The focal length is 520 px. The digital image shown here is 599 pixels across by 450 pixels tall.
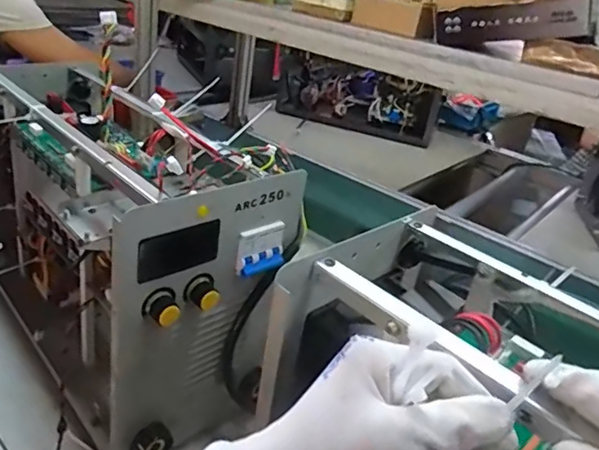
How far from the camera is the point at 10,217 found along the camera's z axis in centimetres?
80.6

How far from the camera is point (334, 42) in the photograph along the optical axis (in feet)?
2.96

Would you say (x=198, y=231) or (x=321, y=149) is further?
(x=321, y=149)

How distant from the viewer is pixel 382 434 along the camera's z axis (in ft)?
0.83

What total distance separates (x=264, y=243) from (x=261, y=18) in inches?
25.99

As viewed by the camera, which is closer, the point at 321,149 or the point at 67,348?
the point at 67,348

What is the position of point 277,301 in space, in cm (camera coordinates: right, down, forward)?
(-1.6, 5.2, 35.8)

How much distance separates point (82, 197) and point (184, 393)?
225 mm

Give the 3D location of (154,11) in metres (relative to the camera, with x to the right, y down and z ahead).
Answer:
(-0.344, -0.506, 1.177)

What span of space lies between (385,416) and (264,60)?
6.137ft

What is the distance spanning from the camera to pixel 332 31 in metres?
0.91

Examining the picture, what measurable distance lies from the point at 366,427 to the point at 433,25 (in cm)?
69.8

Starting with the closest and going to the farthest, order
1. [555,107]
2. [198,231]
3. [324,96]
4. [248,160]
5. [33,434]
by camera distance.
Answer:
[198,231] < [248,160] < [33,434] < [555,107] < [324,96]

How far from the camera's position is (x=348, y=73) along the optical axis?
1.74 m

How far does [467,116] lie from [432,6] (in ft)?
3.77

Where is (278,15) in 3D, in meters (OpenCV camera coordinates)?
(-0.042, -0.411, 0.996)

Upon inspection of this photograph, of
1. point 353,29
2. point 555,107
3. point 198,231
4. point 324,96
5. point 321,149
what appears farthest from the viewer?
point 324,96

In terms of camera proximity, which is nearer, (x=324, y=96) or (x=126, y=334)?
(x=126, y=334)

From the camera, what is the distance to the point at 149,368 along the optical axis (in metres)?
0.49

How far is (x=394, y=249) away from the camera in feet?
1.50

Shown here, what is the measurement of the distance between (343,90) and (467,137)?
1.499 ft

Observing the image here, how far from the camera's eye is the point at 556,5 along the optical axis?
694mm

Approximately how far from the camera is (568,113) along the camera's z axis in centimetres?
70.5
